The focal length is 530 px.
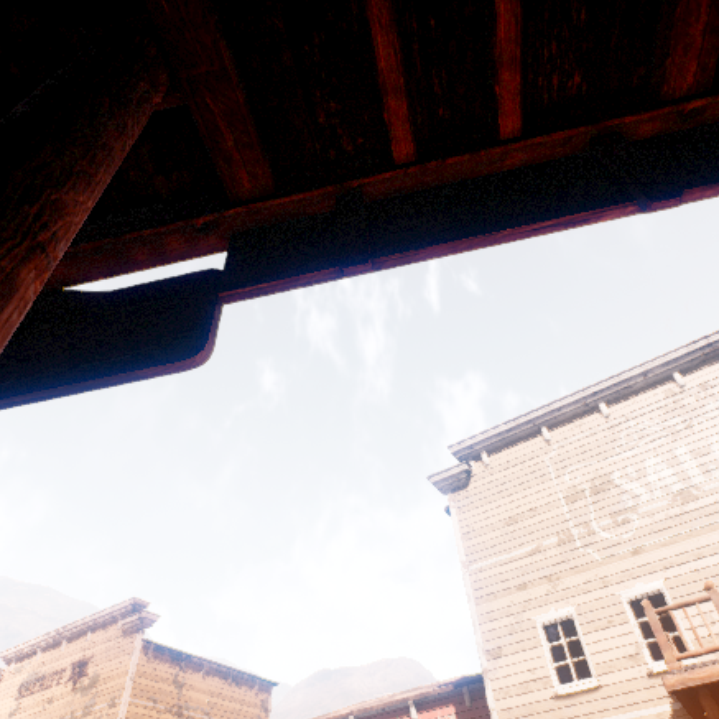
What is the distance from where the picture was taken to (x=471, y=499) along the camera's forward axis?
1487cm

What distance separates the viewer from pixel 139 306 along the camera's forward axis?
1.92 meters

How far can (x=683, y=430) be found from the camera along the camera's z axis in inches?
501

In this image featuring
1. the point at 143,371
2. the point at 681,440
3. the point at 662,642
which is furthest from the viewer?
the point at 681,440

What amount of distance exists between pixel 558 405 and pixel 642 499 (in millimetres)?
3552

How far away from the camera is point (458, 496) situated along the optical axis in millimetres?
15196

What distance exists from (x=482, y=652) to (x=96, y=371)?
42.6 feet

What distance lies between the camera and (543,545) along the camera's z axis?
12.8 metres

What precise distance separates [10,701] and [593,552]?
2542cm

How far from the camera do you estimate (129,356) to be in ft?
5.60

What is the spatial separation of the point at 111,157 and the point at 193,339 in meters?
0.59

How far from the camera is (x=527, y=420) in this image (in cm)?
1517

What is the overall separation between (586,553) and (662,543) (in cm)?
167

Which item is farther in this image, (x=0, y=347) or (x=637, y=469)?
(x=637, y=469)

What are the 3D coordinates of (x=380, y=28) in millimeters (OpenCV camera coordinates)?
(72, -1009, 1723)

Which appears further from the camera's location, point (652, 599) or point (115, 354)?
point (652, 599)

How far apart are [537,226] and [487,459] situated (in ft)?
47.5

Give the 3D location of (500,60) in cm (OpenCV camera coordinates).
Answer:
(47, -96, 179)

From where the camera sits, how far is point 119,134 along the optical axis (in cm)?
132

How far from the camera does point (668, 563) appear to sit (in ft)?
36.0

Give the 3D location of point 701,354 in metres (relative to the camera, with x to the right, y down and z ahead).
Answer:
(9.04, -0.09, 13.54)

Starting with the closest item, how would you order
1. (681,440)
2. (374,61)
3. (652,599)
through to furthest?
(374,61) < (681,440) < (652,599)

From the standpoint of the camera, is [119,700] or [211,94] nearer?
[211,94]
